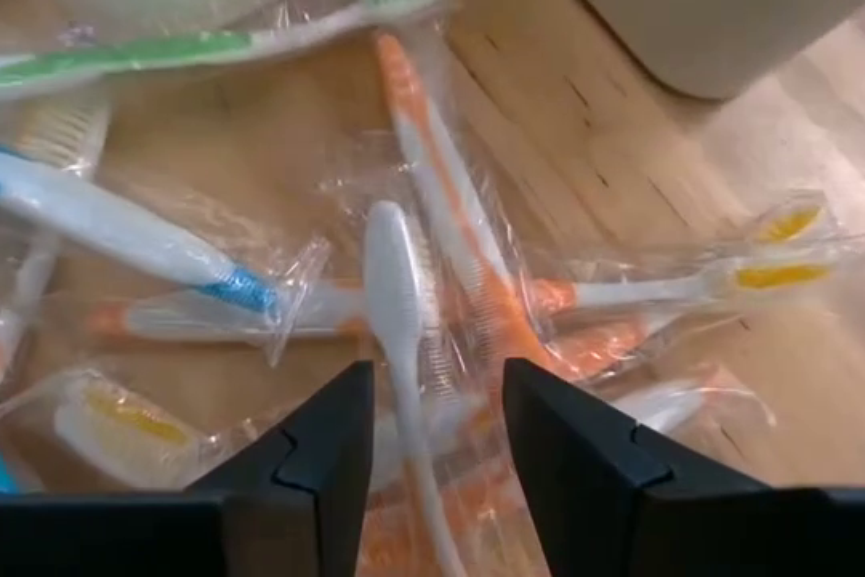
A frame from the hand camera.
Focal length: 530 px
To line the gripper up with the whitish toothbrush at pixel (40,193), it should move 9 cm left and 4 cm up.
